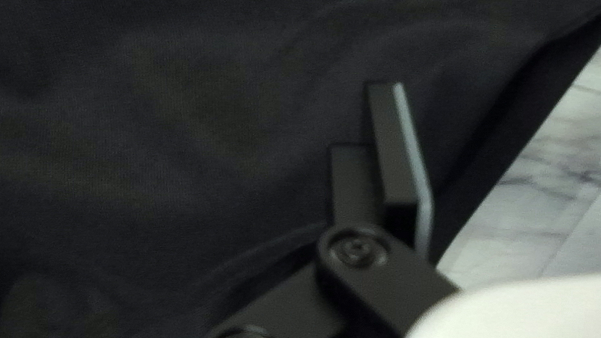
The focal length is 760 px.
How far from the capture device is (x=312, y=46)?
0.228m

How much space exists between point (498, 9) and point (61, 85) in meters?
0.134

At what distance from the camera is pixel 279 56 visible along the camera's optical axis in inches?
9.11

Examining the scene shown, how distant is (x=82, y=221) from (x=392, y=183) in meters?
0.170

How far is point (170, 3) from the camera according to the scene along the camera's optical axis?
22.4 centimetres

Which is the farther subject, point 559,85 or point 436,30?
point 559,85

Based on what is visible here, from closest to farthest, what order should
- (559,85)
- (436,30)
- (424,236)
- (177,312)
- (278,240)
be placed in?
(424,236), (436,30), (559,85), (278,240), (177,312)

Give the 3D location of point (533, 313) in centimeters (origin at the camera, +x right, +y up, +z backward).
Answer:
(2.3, -1.4, -7.8)

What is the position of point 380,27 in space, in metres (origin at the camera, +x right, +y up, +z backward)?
(0.024, 0.042, -0.222)

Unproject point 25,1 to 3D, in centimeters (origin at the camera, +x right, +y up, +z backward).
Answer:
(-8.2, 5.0, -22.4)

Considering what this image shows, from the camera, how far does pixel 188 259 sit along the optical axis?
10.63 inches

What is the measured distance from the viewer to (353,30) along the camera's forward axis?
0.736 feet

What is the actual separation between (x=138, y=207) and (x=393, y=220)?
0.508 feet

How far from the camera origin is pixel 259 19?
22.6 centimetres

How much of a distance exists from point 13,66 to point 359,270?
16.9 centimetres

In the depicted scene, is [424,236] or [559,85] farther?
[559,85]

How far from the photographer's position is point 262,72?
0.767ft

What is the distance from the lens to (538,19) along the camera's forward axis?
21.7cm

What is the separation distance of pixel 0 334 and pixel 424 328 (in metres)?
0.261

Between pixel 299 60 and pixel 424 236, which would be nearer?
pixel 424 236

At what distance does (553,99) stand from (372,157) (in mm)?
133

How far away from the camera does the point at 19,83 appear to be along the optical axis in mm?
237

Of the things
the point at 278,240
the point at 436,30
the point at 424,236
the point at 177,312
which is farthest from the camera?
the point at 177,312
